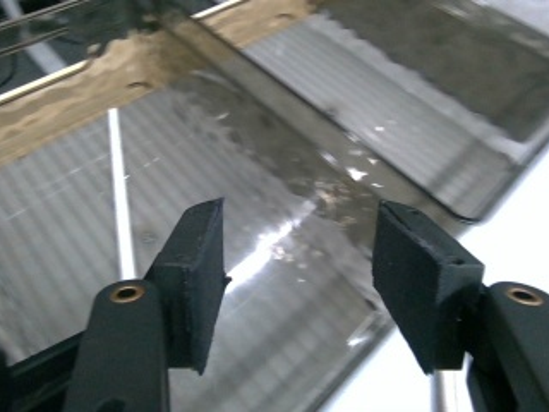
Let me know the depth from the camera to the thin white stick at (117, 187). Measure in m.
About 0.244 m from the camera.

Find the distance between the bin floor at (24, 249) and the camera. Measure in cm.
Its depth is about 21.7 cm.

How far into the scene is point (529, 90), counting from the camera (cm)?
About 26.6 cm from the camera.

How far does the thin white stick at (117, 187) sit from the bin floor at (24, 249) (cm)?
They're about 6.4 cm apart.

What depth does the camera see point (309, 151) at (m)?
0.189 m or so.

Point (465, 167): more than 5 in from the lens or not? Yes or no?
Yes.

